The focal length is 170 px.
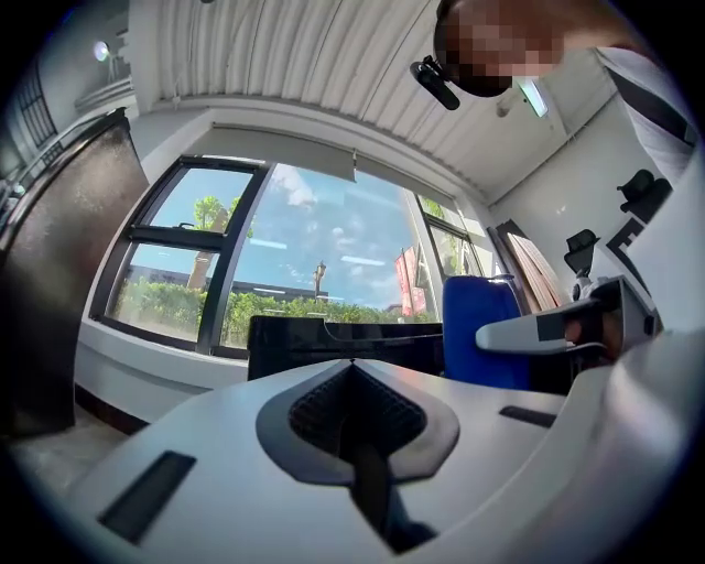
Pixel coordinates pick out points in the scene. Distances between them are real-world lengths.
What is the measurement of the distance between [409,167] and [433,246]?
1.244 meters

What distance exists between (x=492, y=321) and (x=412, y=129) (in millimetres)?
2689

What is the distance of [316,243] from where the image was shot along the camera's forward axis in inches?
47.98

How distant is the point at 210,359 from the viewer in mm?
483

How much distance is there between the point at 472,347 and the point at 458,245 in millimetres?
2517

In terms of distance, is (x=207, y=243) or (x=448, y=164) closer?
(x=207, y=243)

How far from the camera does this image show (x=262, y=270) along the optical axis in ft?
3.196

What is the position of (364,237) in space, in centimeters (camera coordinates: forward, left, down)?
(144.4, -12.2, -36.5)

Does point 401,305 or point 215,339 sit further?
point 401,305

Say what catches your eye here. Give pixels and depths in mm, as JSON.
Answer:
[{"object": "cloth", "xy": [463, 320], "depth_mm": 145}, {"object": "fridge", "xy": [332, 345], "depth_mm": 138}]

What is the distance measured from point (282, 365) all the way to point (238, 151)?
1.895m

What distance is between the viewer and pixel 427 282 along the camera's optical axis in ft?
5.069

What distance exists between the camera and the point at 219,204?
3.335ft

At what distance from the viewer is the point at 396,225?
1707 mm

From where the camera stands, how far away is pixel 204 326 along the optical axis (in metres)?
0.656

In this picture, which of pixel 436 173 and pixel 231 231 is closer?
pixel 231 231

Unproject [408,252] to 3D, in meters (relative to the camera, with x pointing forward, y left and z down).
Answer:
(1.613, -0.583, -0.259)

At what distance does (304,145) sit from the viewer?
1.495m
